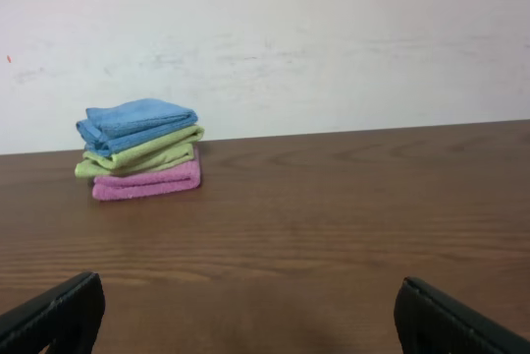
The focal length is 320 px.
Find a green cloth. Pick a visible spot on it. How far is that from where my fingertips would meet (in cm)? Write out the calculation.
Where the fingertips would meet: pixel (243, 290), depth: about 9.5 cm
Green cloth: pixel (167, 151), depth: about 48.3 cm
Forward = object depth - fingertip depth = 48.3 - 9.5 = 38.8 cm
Right of the fingertips: about -12.0 cm
Down from the fingertips: about -7.3 cm
Straight-line distance = sqrt(forward^2 + right^2 + down^2) = sqrt(38.8^2 + (-12.0)^2 + (-7.3)^2) = 41.3 cm
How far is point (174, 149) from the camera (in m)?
0.49
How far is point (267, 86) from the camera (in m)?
0.62
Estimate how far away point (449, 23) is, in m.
0.57
